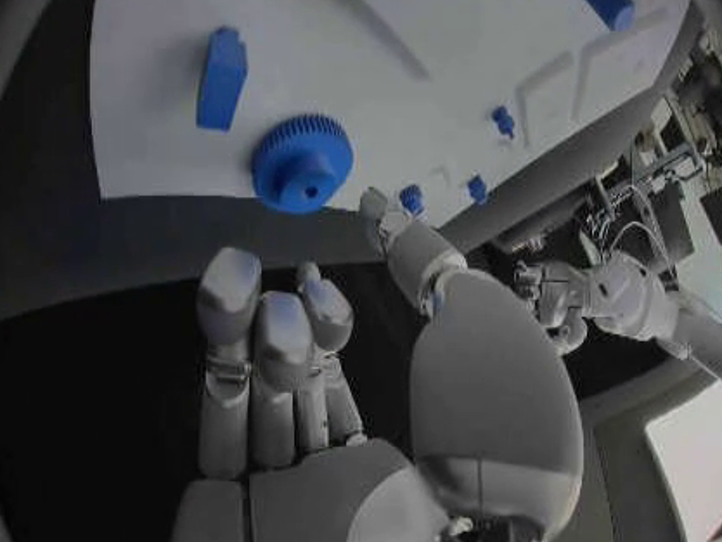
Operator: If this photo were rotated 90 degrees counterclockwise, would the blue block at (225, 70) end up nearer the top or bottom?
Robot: bottom
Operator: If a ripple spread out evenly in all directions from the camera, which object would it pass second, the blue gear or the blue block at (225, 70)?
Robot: the blue gear
